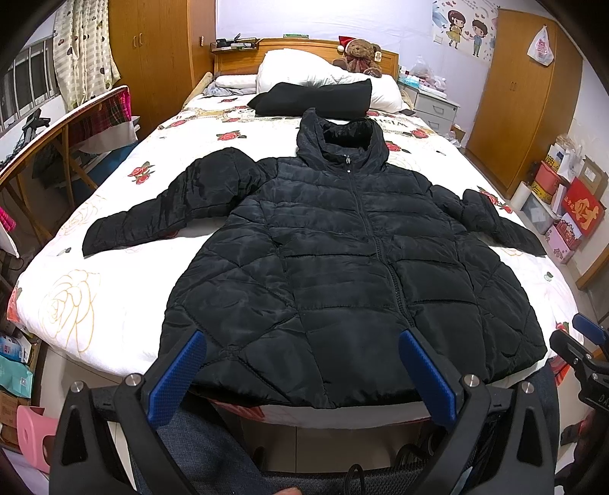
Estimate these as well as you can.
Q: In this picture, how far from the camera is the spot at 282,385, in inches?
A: 6.3
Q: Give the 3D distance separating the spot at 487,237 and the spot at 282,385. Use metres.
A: 0.535
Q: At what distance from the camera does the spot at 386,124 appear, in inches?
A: 37.2
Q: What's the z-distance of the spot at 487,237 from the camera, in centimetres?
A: 41.4
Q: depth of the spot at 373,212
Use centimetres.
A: 40.6
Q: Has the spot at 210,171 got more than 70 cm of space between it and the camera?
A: No
